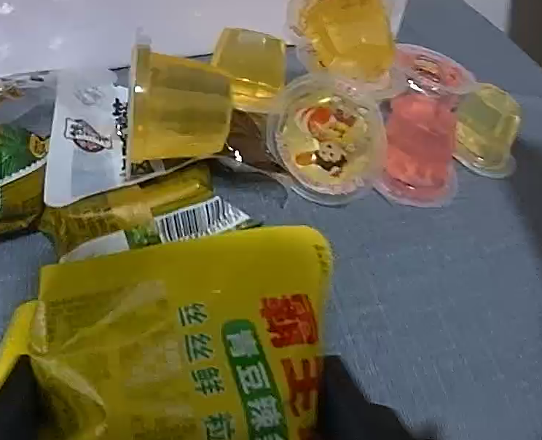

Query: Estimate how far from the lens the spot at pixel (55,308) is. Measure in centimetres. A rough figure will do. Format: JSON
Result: {"value_cm": 10}
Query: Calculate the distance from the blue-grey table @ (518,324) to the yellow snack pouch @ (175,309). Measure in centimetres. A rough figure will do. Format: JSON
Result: {"value_cm": 13}
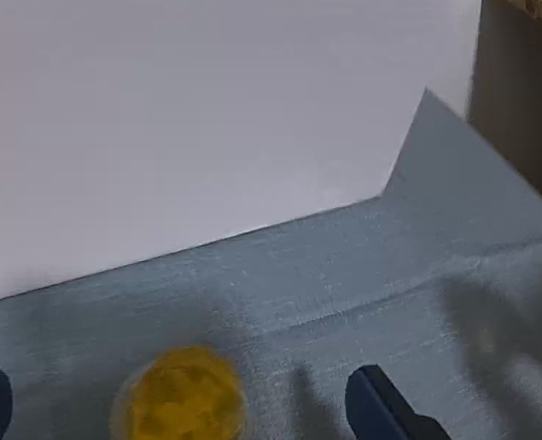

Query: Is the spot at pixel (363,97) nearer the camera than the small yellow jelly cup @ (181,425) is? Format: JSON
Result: {"value": false}
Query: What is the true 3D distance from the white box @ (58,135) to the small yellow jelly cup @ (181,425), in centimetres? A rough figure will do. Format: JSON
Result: {"value_cm": 9}
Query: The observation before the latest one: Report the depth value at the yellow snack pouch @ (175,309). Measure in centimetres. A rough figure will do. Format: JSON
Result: {"value_cm": 10}
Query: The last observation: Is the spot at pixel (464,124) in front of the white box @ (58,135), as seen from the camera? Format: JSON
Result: {"value": false}
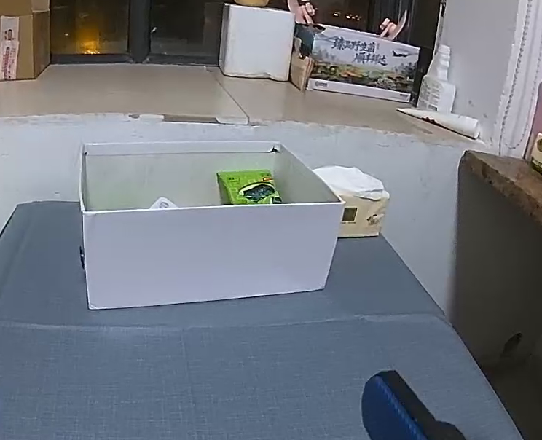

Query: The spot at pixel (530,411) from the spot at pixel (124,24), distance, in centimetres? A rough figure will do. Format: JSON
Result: {"value_cm": 173}
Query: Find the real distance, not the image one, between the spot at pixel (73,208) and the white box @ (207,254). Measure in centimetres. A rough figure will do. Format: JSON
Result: {"value_cm": 30}
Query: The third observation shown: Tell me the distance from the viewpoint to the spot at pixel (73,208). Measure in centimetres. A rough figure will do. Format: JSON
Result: {"value_cm": 64}
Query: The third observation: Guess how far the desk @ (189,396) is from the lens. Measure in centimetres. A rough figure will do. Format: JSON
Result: {"value_cm": 37}
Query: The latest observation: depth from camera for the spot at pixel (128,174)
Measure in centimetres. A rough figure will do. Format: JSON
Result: {"value_cm": 60}
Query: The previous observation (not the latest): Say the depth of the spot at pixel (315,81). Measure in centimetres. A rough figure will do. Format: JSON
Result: {"value_cm": 16}
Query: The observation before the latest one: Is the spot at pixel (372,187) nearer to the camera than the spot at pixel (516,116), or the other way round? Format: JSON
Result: {"value": "spot at pixel (372,187)"}
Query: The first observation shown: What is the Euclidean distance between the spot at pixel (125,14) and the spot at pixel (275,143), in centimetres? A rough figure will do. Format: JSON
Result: {"value_cm": 10}
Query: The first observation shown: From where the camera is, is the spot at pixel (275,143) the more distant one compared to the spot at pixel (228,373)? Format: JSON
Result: {"value": true}
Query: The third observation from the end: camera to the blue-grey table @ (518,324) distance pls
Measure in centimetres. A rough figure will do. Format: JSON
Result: {"value_cm": 15}
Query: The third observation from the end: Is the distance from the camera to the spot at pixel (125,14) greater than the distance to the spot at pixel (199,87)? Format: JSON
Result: {"value": true}
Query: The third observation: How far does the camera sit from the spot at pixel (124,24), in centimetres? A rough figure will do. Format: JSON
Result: {"value_cm": 110}
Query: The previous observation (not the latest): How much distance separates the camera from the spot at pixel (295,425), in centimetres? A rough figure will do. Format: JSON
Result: {"value_cm": 14}
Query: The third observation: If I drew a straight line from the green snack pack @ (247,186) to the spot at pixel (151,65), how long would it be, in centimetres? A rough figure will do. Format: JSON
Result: {"value_cm": 65}
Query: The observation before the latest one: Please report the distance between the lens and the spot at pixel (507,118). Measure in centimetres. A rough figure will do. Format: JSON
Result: {"value_cm": 79}
